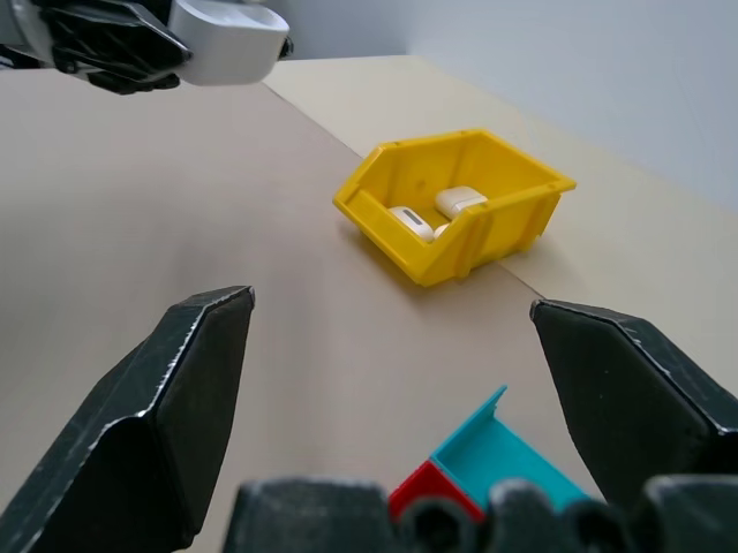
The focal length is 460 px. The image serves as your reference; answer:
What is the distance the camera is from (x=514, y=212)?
36.8 centimetres

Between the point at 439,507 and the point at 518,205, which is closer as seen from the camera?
the point at 439,507

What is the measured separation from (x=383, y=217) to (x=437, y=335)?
10.3 cm

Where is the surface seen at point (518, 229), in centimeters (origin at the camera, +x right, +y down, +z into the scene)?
(13.4, -4.0, 39.1)

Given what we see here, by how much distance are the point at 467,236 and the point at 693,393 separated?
0.959 feet

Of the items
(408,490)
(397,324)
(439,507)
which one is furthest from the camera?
(397,324)

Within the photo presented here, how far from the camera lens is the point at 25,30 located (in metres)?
0.19

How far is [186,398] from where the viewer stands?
0.06 m

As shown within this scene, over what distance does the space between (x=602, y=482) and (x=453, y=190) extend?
1.269 ft

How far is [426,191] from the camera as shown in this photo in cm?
44.1

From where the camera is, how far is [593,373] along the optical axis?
0.08 metres

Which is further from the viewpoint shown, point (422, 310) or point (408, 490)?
point (422, 310)

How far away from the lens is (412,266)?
337 mm

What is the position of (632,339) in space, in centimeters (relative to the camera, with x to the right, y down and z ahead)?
(4.2, 1.0, 6.9)

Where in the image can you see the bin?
(509, 184)

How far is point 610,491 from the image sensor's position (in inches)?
2.91

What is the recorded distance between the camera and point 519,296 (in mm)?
362

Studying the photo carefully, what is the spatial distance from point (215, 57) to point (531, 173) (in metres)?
0.31
